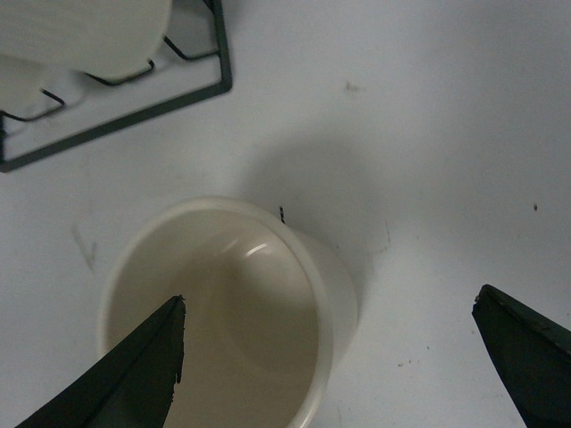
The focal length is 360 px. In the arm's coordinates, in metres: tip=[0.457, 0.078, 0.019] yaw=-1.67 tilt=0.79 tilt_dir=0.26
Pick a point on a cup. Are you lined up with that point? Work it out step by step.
Cup: at (224, 312)
Spot straight below the gripper: (327, 297)
Gap right in the picture ≈ -0.083 m
Gap up in the picture ≈ -0.012 m
Picture right, in the arm's axes = (cos(yaw), sin(yaw)) = (cos(-1.67), sin(-1.67)) = (-0.099, -0.995)
Picture up, in the arm's axes = (-sin(yaw), cos(yaw)) = (0.995, -0.099)
Move = gap right * picture right + gap up * picture up = -0.083 * (-0.099, -0.995) + (-0.012) * (0.995, -0.099) = (-0.004, 0.084) m
Target = tip + move = (0.457, 0.078) + (-0.004, 0.084) = (0.453, 0.162) m
Distance to move = sqrt((-0.004)^2 + 0.084^2) = 0.084 m
Lined up (within 0.02 m)? 0.084 >= 0.02, so no
